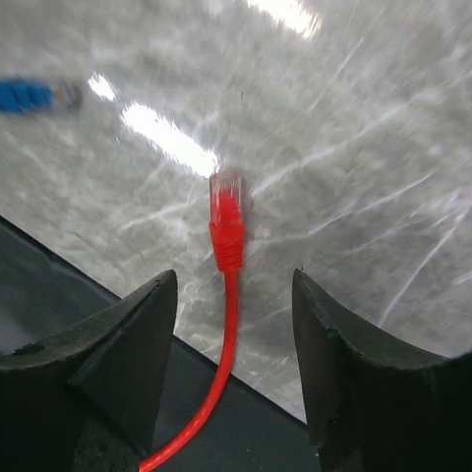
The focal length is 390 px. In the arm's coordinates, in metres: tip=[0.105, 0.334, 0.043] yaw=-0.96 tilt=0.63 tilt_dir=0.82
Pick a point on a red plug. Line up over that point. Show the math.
Red plug: at (226, 222)
Going straight down, the gripper lands at: (243, 261)
Offset right in the picture ~ -0.006 m
Offset up in the picture ~ 0.019 m
Picture right, in the arm's axes = (cos(yaw), sin(yaw)) = (cos(-0.96), sin(-0.96)) = (0.574, -0.819)
Picture up, in the arm's axes = (-sin(yaw), cos(yaw)) = (0.819, 0.574)
Move = offset right * picture right + offset up * picture up = -0.006 * (0.574, -0.819) + 0.019 * (0.819, 0.574) = (0.012, 0.016) m
Target = tip + move = (0.105, 0.334) + (0.012, 0.016) = (0.117, 0.350) m
Length of the move = sqrt(0.012**2 + 0.016**2) = 0.02000 m
Already lined up (within 0.02 m)? 0.02000 >= 0.02, so no
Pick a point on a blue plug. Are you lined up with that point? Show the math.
Blue plug: at (12, 95)
Going straight down, the gripper lands at: (243, 261)
Offset right in the picture ~ -0.099 m
Offset up in the picture ~ 0.072 m
Picture right, in the arm's axes = (cos(yaw), sin(yaw)) = (cos(-0.96), sin(-0.96)) = (0.574, -0.819)
Picture up, in the arm's axes = (-sin(yaw), cos(yaw)) = (0.819, 0.574)
Move = offset right * picture right + offset up * picture up = -0.099 * (0.574, -0.819) + 0.072 * (0.819, 0.574) = (0.002, 0.122) m
Target = tip + move = (0.105, 0.334) + (0.002, 0.122) = (0.107, 0.456) m
Length of the move = sqrt(0.002**2 + 0.122**2) = 0.122 m
Lined up (within 0.02 m)? 0.122 >= 0.02, so no
